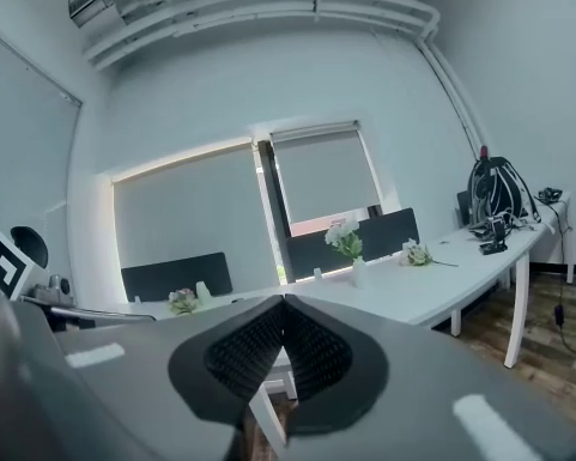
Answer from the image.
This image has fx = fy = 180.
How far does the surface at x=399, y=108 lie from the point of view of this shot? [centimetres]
107.2
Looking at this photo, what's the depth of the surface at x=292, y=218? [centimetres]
122.8
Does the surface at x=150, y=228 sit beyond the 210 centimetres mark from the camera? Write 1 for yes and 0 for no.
0
